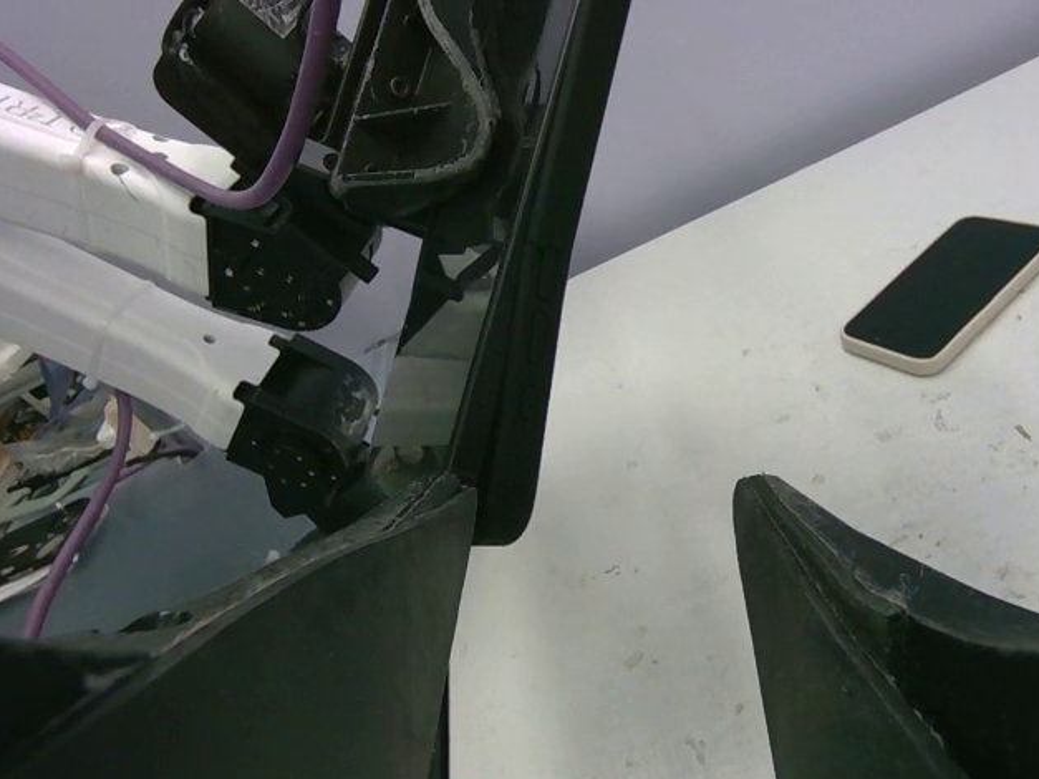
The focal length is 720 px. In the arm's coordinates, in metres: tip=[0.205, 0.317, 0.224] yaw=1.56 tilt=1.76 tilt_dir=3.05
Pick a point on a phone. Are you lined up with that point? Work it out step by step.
Phone: pixel (960, 282)
Going straight down, the gripper lands: below the picture
Gap right in the picture ≈ 0.166 m
Gap up in the picture ≈ 0.308 m
Picture right, in the arm's axes = (cos(yaw), sin(yaw)) = (cos(1.56), sin(1.56)) = (0.011, 1.000)
Picture up, in the arm's axes = (-sin(yaw), cos(yaw)) = (-1.000, 0.011)
Move = gap right × picture right + gap up × picture up = 0.166 × (0.011, 1.000) + 0.308 × (-1.000, 0.011) = (-0.306, 0.169) m
Goal = tip + move = (0.205, 0.317) + (-0.306, 0.169) = (-0.101, 0.486) m
Length of the move = √((-0.306)² + 0.169²) = 0.350 m
Lined up (within 0.02 m)? 0.350 ≥ 0.02, so no
